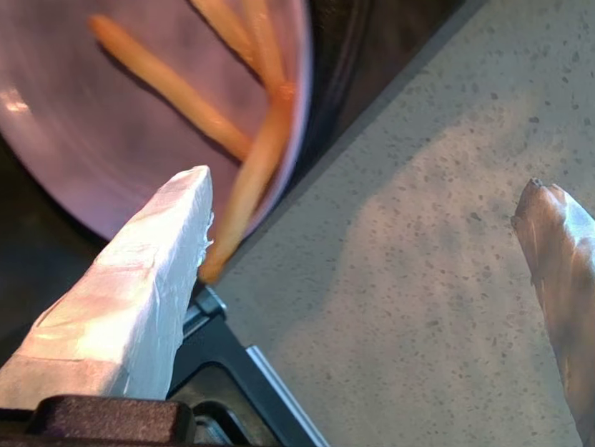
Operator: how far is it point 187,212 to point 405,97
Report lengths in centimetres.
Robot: Approx. 15.1 centimetres
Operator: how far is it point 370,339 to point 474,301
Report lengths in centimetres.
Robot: Approx. 7.7 centimetres
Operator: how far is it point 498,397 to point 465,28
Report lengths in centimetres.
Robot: Approx. 19.3 centimetres
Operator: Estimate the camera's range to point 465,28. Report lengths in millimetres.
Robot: Approx. 192 millimetres
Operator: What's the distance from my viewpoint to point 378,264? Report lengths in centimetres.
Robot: Approx. 26.9 centimetres
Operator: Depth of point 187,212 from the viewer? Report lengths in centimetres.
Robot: Approx. 10.5 centimetres
